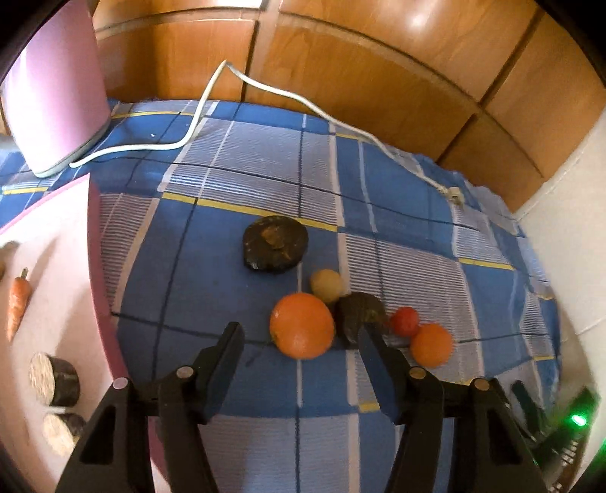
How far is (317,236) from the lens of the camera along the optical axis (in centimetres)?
20.3

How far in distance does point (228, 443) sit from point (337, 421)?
73 millimetres

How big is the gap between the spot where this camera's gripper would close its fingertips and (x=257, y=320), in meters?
0.037

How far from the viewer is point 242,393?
125 mm

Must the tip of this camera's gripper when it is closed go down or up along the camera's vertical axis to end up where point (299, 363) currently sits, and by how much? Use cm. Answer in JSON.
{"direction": "down", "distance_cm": 3.2}

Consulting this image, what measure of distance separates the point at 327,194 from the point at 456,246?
0.614 feet

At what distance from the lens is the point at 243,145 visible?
232 millimetres

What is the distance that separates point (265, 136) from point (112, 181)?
0.601ft

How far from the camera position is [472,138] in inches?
12.33

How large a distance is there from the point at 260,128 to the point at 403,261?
0.232 m

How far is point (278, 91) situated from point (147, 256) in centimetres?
24.7

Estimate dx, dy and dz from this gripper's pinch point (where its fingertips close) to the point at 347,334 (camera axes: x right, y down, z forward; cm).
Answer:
(3.2, 1.3, 1.9)

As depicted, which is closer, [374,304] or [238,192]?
[374,304]

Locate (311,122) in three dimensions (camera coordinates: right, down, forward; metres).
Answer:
(0.014, -0.195, 0.279)

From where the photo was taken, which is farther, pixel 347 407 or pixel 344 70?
pixel 344 70

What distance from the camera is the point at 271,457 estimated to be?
0.107 metres

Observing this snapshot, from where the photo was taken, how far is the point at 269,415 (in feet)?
0.404

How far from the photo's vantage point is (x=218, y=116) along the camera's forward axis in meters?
0.248

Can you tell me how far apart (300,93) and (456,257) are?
0.325m

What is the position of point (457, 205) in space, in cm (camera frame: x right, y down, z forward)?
(24.4, -9.0, 29.5)

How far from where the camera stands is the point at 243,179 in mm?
207

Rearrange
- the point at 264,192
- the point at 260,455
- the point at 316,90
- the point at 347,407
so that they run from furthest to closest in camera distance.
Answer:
the point at 316,90 → the point at 264,192 → the point at 347,407 → the point at 260,455

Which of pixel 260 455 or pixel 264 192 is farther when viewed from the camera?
pixel 264 192

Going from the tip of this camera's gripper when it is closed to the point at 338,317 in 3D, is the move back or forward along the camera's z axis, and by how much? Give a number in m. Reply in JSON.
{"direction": "forward", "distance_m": 0.024}

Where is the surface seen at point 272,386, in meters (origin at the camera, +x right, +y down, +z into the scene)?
(-0.018, 0.078, 0.134)

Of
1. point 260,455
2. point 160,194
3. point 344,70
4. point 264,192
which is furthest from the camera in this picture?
point 344,70

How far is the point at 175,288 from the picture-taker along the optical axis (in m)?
0.143
